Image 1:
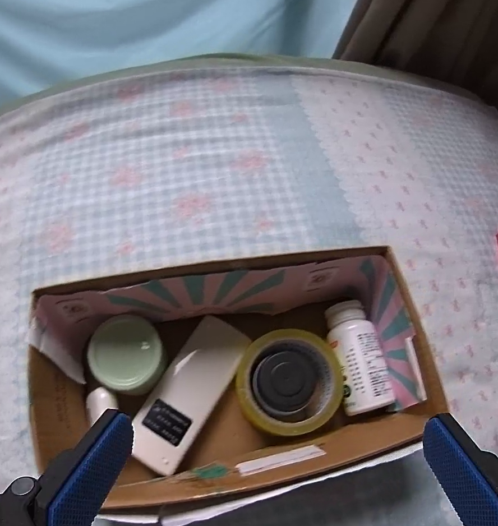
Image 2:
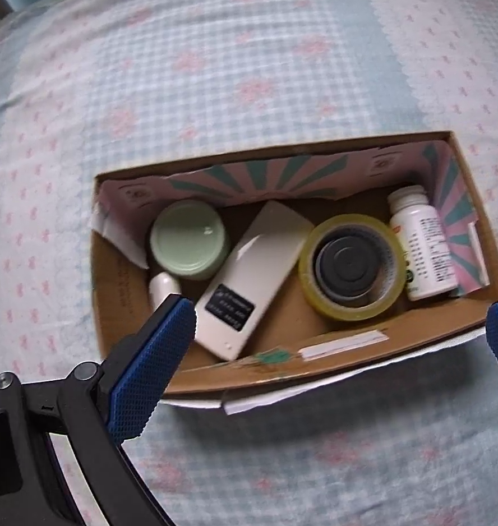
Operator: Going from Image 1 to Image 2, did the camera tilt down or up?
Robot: down
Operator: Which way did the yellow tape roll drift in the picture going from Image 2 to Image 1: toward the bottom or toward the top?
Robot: toward the bottom
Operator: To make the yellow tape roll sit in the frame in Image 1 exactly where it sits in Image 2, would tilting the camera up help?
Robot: no
